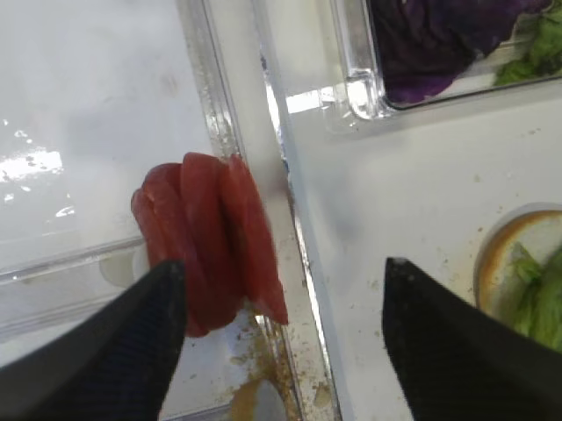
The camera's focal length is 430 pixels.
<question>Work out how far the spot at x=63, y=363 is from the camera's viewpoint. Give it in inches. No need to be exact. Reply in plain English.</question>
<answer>The camera depth at the spot at x=63, y=363 is 3 in.</answer>
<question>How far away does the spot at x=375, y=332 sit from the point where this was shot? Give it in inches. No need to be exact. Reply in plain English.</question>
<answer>Judging by eye, the spot at x=375, y=332 is 10 in from the camera.</answer>
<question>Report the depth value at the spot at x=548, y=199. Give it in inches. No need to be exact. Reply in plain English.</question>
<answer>From where the picture was taken, the spot at x=548, y=199 is about 10 in away.</answer>
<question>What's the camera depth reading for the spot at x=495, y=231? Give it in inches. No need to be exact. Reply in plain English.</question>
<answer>The camera is separated from the spot at x=495, y=231 by 10 in.</answer>
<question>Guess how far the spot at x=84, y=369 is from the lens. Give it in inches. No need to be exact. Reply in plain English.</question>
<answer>The camera depth at the spot at x=84, y=369 is 3 in.</answer>
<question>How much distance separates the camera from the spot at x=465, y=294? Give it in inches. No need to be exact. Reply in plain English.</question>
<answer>From the lens, the spot at x=465, y=294 is about 10 in away.</answer>
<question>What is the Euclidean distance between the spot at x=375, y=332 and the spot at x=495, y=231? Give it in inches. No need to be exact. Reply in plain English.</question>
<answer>Measured point to point, the spot at x=375, y=332 and the spot at x=495, y=231 are 4 in apart.</answer>
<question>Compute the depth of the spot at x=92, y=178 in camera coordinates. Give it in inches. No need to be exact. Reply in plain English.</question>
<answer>Judging by eye, the spot at x=92, y=178 is 9 in from the camera.</answer>
